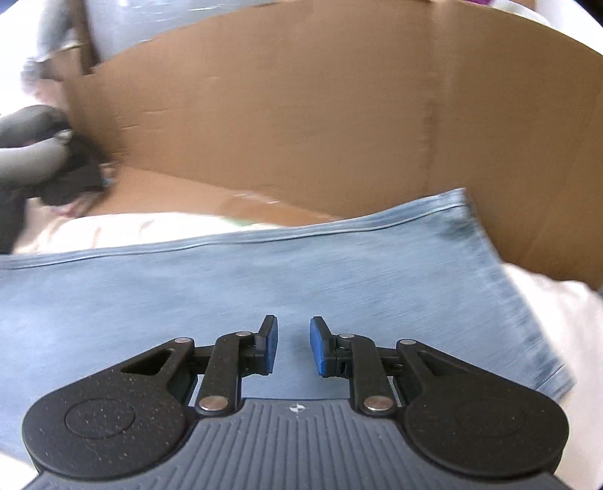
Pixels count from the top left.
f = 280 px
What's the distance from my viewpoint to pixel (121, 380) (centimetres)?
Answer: 5.8 centimetres.
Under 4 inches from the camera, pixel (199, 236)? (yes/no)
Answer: No.
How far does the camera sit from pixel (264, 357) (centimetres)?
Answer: 9.4 centimetres.
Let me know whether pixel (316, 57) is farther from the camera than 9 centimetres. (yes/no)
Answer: Yes.
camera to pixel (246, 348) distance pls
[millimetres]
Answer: 97 millimetres.
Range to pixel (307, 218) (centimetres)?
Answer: 28.4 centimetres.
